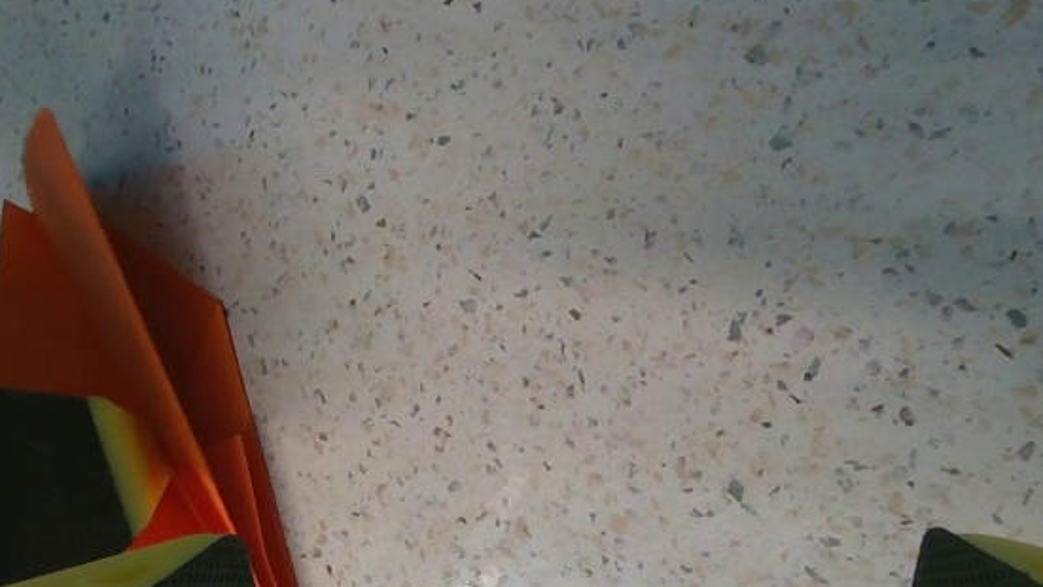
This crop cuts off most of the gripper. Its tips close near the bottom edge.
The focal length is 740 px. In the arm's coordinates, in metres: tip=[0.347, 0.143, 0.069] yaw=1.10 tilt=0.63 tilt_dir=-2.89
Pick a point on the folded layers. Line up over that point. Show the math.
Folded layers: at (137, 347)
Going straight down, the gripper lands at: (716, 470)
Gap right in the picture ≈ -0.155 m
Gap up in the picture ≈ 0.022 m
Picture right, in the arm's axes = (cos(yaw), sin(yaw)) = (cos(1.10), sin(1.10)) = (0.454, 0.891)
Picture up, in the arm's axes = (-sin(yaw), cos(yaw)) = (-0.891, 0.454)
Move = gap right · picture right + gap up · picture up = -0.155 · (0.454, 0.891) + 0.022 · (-0.891, 0.454) = (-0.090, -0.128) m
Target = tip + move = (0.347, 0.143) + (-0.090, -0.128) = (0.257, 0.015) m
Length of the move = √((-0.090)² + (-0.128)²) = 0.156 m
Lined up before moving (within 0.02 m)? 0.156 ≥ 0.02, so no
